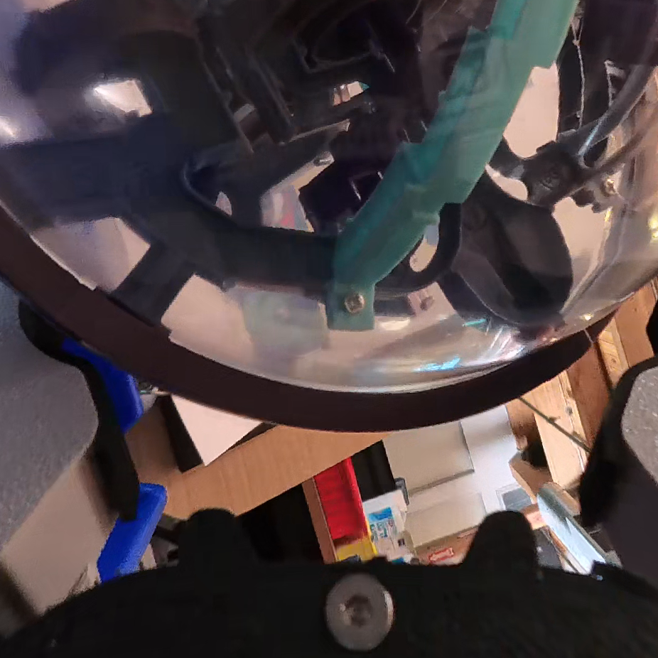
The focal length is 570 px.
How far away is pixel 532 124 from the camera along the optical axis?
0.07 metres

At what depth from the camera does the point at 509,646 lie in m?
0.05

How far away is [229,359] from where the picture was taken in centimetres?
8.4

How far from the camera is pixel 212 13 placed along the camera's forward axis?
0.06 meters

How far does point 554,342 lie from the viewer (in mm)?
98

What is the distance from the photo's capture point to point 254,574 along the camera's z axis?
5.8 centimetres

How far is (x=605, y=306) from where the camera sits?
9.3 cm

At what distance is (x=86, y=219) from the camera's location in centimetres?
7.5

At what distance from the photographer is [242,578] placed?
2.30 inches
